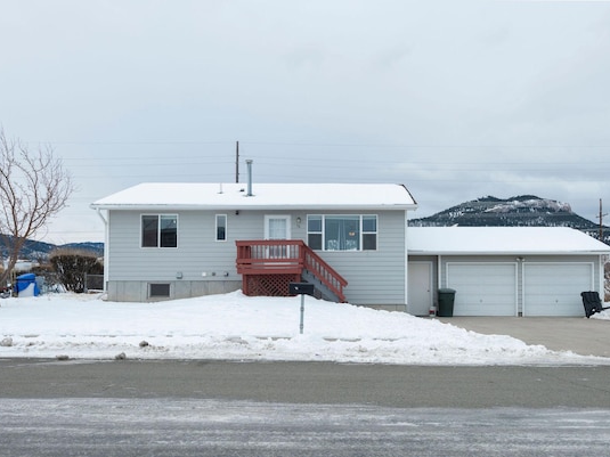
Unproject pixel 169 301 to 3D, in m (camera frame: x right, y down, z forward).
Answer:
(-4.70, 2.53, 20.62)

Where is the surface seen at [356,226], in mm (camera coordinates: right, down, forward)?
(1849, -80, 21322)

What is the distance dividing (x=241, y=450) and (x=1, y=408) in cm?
342

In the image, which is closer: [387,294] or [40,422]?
[40,422]

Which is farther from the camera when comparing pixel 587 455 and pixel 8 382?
pixel 8 382

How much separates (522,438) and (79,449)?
4.26 metres

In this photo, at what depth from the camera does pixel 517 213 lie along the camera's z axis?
167 feet

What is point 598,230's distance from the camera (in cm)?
5180

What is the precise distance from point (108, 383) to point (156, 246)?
1317 cm

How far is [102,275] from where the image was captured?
106 feet

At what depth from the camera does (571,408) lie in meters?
7.29

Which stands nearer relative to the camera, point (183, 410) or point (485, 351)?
point (183, 410)

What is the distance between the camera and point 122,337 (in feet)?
42.7

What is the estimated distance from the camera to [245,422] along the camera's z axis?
6.43 m

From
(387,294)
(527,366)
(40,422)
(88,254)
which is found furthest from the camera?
(88,254)

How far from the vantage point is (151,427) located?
242 inches

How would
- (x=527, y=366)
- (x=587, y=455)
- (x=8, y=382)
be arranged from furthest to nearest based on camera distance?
(x=527, y=366)
(x=8, y=382)
(x=587, y=455)

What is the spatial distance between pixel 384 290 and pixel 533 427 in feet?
48.5

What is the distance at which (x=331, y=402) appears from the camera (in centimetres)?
744

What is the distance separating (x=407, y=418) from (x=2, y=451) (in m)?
4.08

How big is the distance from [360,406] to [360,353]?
15.1ft

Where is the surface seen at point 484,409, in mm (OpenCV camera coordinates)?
(2170, 2198, 7160)

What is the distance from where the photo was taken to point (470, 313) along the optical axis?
22.3 metres
